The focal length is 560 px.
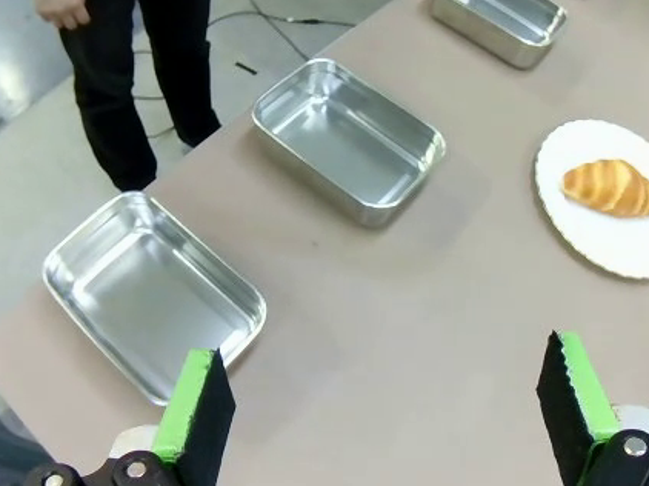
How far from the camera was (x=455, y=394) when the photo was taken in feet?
1.62

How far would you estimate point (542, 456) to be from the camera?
46.9 centimetres

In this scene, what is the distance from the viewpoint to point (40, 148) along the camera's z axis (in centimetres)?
166.3

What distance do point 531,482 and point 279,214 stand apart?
359 mm

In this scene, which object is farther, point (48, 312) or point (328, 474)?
point (48, 312)

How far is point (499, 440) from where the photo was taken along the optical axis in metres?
0.47

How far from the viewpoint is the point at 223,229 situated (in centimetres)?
55.0

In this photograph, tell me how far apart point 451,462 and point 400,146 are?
33.2cm

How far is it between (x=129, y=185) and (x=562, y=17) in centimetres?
119.6

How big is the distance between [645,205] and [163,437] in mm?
630

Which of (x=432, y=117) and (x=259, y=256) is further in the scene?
(x=432, y=117)

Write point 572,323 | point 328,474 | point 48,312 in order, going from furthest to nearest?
point 572,323
point 48,312
point 328,474

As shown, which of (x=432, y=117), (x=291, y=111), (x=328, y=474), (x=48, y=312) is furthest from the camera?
(x=432, y=117)

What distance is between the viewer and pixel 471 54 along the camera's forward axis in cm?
71.0

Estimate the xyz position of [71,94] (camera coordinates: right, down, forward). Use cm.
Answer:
(-88.9, -50.6, 176.7)

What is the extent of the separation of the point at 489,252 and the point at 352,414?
0.730ft

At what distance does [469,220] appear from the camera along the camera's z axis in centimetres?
58.3

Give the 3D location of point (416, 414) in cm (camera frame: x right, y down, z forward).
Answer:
(8.1, 15.5, 48.1)

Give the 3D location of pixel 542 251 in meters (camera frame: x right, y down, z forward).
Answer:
(0.235, 0.011, 0.572)

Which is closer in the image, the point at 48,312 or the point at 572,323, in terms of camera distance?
the point at 48,312

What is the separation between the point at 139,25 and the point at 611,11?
1.71 m

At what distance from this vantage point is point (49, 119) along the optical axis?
171.4cm

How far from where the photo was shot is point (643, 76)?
0.74 meters
